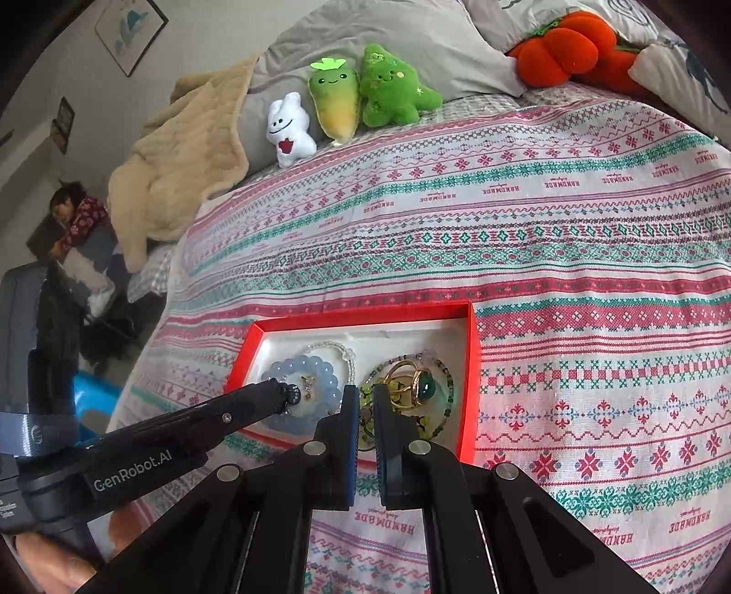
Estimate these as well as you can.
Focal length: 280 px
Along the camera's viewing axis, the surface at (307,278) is 31 centimeters out.
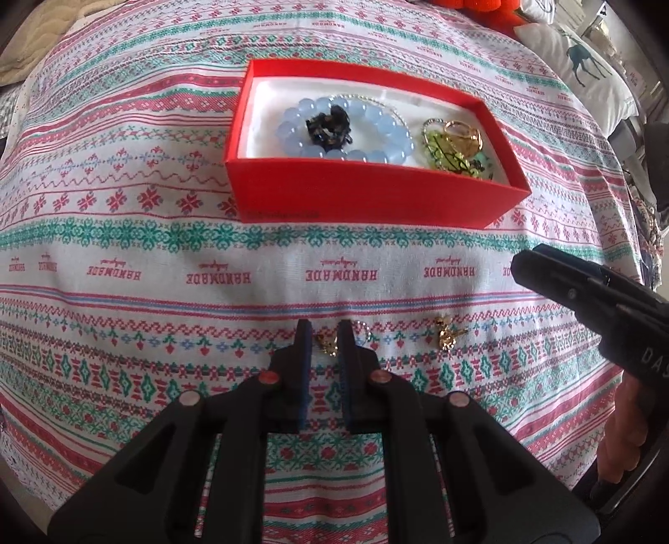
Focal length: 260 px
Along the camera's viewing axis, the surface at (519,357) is 15 centimeters out.
